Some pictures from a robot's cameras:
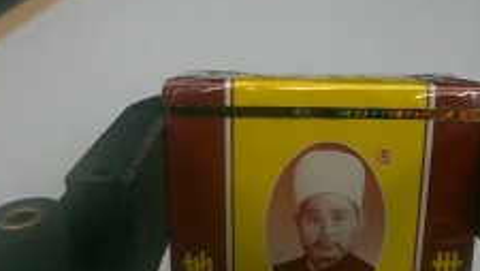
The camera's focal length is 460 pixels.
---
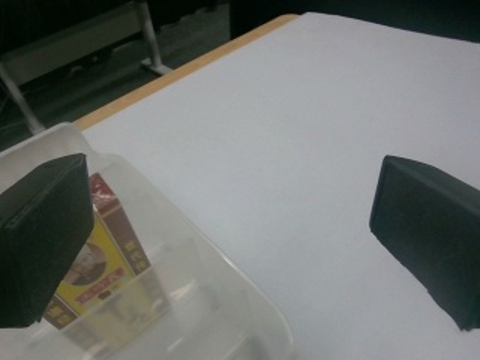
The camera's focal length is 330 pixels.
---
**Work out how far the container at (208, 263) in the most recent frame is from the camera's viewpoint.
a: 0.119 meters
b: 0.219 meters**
b: 0.219 meters

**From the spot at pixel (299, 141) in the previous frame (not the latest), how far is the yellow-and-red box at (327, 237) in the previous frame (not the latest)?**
0.021 meters

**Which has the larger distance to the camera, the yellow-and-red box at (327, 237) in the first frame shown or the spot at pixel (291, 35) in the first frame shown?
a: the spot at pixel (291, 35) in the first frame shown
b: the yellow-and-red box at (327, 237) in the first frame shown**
a: the spot at pixel (291, 35) in the first frame shown

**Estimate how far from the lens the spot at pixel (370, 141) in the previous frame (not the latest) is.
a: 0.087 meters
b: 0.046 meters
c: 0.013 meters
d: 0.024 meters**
a: 0.087 meters

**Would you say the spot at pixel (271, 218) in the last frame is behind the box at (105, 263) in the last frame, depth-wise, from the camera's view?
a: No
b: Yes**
b: Yes

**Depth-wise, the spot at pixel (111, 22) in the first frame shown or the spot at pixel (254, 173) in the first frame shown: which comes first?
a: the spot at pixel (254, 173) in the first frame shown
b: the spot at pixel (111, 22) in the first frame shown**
a: the spot at pixel (254, 173) in the first frame shown

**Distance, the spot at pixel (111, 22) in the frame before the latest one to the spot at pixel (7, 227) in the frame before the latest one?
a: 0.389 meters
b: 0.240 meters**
a: 0.389 meters

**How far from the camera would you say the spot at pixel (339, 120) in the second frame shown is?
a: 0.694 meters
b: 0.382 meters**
b: 0.382 meters

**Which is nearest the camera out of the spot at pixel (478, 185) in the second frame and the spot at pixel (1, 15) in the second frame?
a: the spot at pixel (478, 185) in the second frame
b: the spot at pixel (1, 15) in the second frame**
a: the spot at pixel (478, 185) in the second frame

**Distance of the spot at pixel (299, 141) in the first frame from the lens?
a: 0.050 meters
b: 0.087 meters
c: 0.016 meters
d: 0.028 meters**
b: 0.087 meters

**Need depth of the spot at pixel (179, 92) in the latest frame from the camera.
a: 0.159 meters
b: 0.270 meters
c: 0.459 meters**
c: 0.459 meters

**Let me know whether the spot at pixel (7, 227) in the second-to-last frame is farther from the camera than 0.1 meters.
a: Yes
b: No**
b: No

